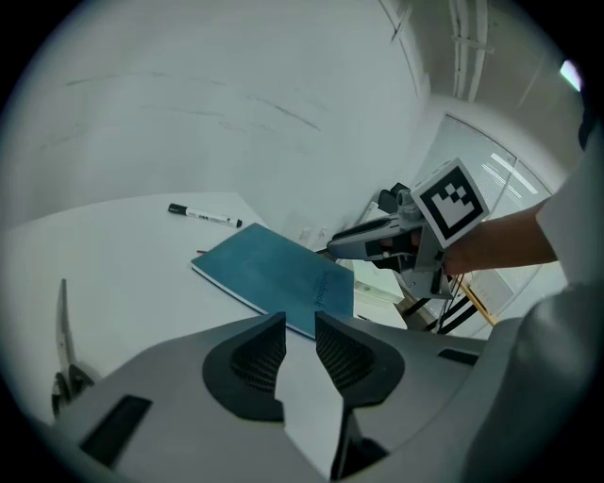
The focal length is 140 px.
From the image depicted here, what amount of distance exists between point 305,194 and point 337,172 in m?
0.296

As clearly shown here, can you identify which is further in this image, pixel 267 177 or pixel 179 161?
pixel 267 177

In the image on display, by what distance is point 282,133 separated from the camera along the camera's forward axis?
52.1 cm

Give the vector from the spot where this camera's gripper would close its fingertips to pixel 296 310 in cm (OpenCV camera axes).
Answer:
(-1.4, 2.5, 4.4)

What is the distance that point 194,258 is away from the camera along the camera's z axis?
156mm

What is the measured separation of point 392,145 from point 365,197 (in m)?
0.609

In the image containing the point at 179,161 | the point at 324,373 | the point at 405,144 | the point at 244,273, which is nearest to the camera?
the point at 324,373

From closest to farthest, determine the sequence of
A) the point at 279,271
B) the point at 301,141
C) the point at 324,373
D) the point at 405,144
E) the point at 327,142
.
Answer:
the point at 324,373 < the point at 279,271 < the point at 301,141 < the point at 327,142 < the point at 405,144

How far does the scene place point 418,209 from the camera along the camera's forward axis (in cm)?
11.9

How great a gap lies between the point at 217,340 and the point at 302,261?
0.566 ft

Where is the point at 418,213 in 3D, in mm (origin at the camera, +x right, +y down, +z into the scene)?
(118, -29, 119)

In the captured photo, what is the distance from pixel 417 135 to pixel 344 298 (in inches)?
91.62

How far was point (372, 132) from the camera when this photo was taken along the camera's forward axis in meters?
0.845

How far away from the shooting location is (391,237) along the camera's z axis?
0.142 metres

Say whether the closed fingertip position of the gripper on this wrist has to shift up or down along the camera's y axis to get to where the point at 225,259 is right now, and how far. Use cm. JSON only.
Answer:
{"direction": "up", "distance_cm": 3.1}

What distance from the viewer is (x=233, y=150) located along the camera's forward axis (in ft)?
1.476

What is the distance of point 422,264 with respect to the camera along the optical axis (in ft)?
0.406

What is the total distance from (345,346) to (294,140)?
740 mm

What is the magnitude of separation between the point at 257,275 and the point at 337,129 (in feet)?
2.888

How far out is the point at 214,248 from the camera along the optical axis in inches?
7.17

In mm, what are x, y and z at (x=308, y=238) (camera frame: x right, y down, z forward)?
(54, -37, 1186)

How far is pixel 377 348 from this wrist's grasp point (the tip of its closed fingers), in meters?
0.065

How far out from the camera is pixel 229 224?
24.2cm

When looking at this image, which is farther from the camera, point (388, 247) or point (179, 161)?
point (179, 161)

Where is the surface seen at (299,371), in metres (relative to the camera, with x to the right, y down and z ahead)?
(-0.002, 0.122, 0.108)

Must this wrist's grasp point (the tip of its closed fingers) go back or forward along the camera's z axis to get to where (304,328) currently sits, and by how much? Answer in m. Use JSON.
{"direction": "forward", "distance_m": 0.029}

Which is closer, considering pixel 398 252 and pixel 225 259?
pixel 398 252
